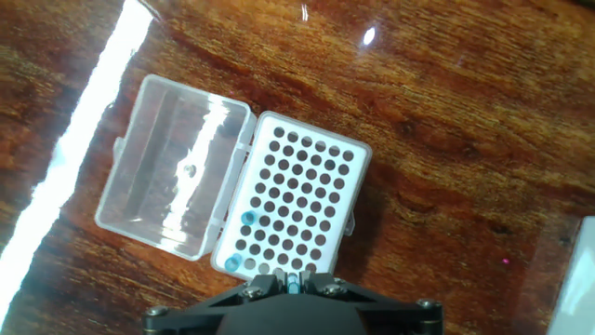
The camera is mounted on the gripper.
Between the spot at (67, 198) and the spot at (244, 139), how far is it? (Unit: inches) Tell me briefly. Around 6.3 in, point to point.
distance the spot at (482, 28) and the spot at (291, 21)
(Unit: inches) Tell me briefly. 6.5 in or so.
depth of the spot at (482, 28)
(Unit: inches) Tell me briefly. Maybe 14.4 in.
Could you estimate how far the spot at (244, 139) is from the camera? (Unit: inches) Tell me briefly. Approximately 12.6 in.
